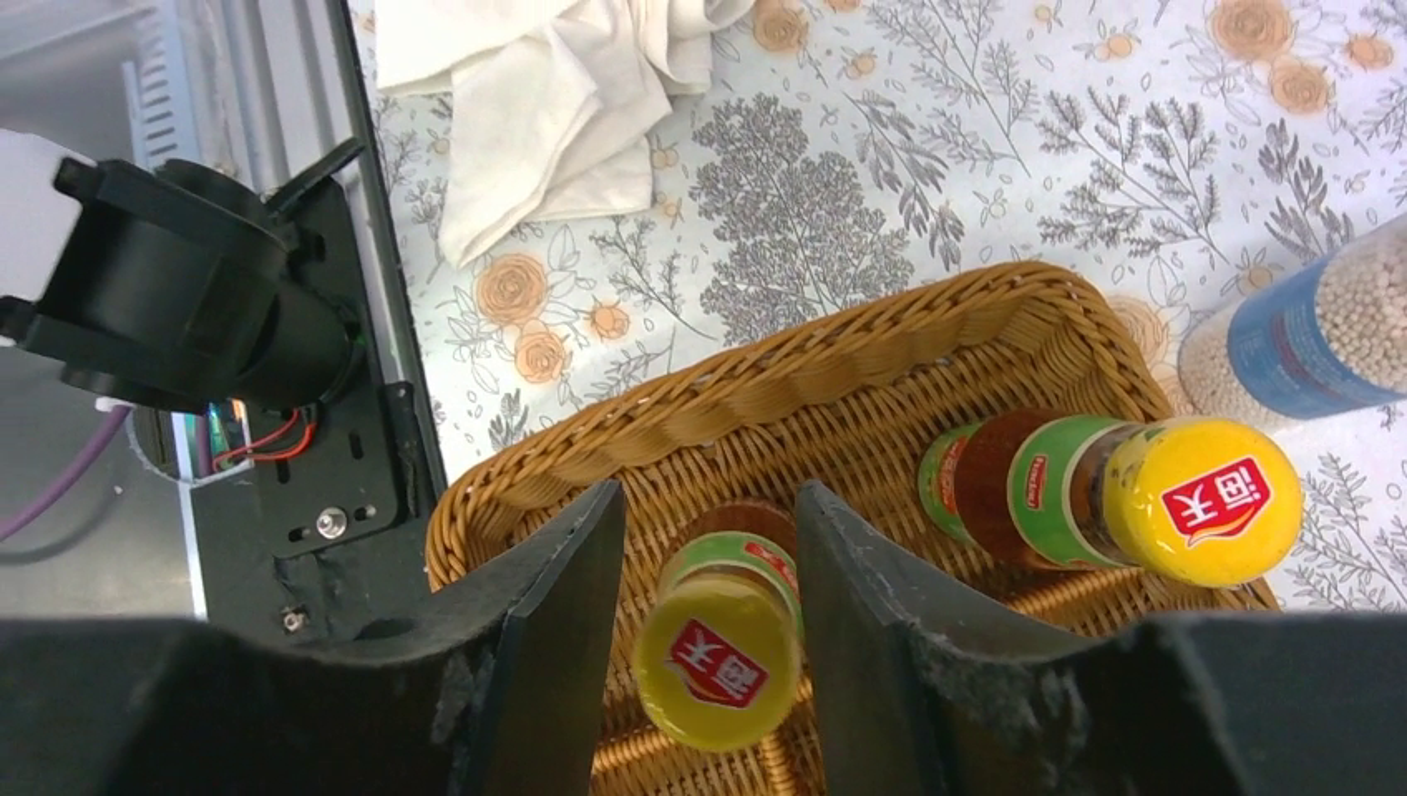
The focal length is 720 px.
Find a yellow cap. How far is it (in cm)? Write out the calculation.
Location: (1203, 498)
Endpoints: (1202, 418), (1202, 584)
Size in the image = 584 − 418 = 166 px
True size ≈ 3.2 cm
Distance from the camera = focal length × true size ÷ size in the image = 720 × 3.2 ÷ 166 = 13.9 cm
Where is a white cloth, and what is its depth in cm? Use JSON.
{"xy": [564, 70], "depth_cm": 33.5}
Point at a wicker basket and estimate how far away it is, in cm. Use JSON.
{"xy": [823, 405], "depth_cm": 33.6}
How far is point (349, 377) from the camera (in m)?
0.359
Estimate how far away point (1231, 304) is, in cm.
33.8
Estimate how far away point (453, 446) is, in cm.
36.0
